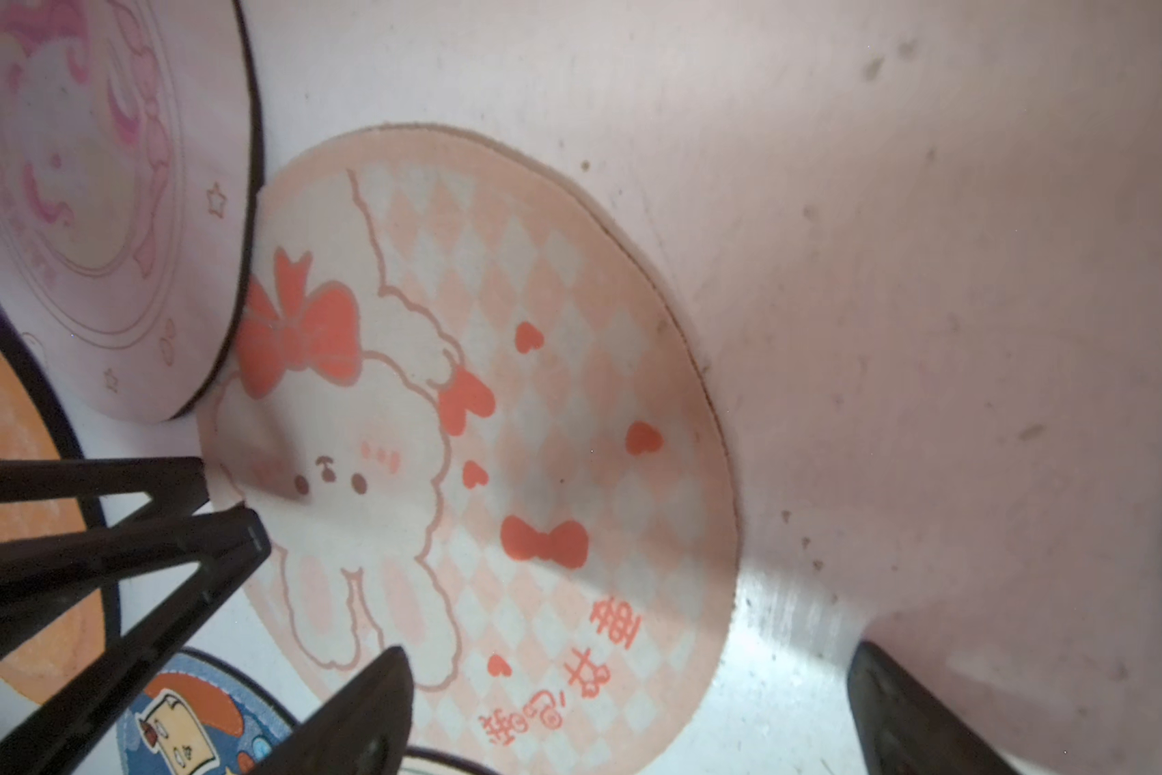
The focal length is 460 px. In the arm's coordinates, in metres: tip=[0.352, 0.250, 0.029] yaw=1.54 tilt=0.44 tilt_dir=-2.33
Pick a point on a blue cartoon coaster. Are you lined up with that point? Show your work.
Blue cartoon coaster: pixel (202, 724)
Where the gripper would land: (666, 617)
Offset right in the image ~ -0.208 m
Offset up in the image ~ -0.095 m
Image right, in the arm's axes = (cos(yaw), sin(yaw)) = (cos(1.54), sin(1.54)) = (0.031, 1.000)
Image up, in the arm's axes = (-sin(yaw), cos(yaw)) = (-1.000, 0.031)
Move = offset right * image right + offset up * image up = -0.208 * (0.031, 1.000) + (-0.095) * (-1.000, 0.031) = (0.089, -0.211) m
Target = tip + move = (0.352, 0.250) + (0.089, -0.211) = (0.441, 0.039) m
Length of the move = sqrt(0.089**2 + (-0.211)**2) = 0.229 m
Lined up (within 0.02 m)? 0.229 >= 0.02, so no
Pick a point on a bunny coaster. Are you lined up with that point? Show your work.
Bunny coaster: pixel (462, 434)
Where the gripper would land: (666, 617)
Offset right in the image ~ -0.057 m
Offset up in the image ~ 0.038 m
Image right, in the arm's axes = (cos(yaw), sin(yaw)) = (cos(1.54), sin(1.54)) = (0.031, 1.000)
Image up, in the arm's axes = (-sin(yaw), cos(yaw)) = (-1.000, 0.031)
Move = offset right * image right + offset up * image up = -0.057 * (0.031, 1.000) + 0.038 * (-1.000, 0.031) = (-0.040, -0.056) m
Target = tip + move = (0.352, 0.250) + (-0.040, -0.056) = (0.312, 0.194) m
Length of the move = sqrt((-0.040)**2 + (-0.056)**2) = 0.069 m
Lined up (within 0.02 m)? 0.069 >= 0.02, so no
